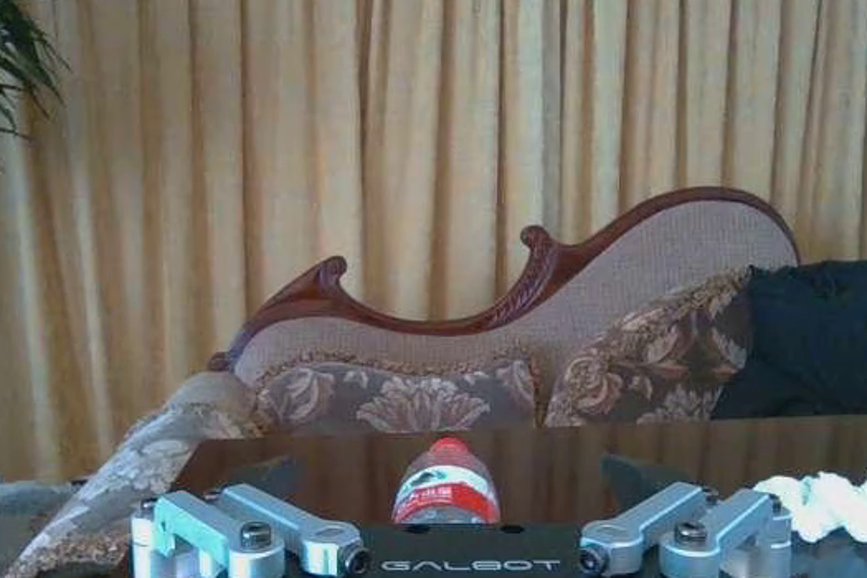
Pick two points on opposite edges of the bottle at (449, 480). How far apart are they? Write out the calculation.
True size ≈ 5.5 cm
Opposite edges: (402, 480), (492, 480)
Apparent size = 492 − 402 = 90 px
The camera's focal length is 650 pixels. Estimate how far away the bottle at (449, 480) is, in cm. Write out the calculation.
Depth = focal length × true size ÷ apparent size = 650 × 5.5 ÷ 90 = 39.7 cm
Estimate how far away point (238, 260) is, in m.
2.240
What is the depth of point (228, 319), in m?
2.277
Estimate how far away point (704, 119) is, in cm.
236.3
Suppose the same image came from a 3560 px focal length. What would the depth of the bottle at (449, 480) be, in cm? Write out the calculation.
Depth = focal length × true size ÷ apparent size = 3560 × 5.5 ÷ 90 = 217.6 cm
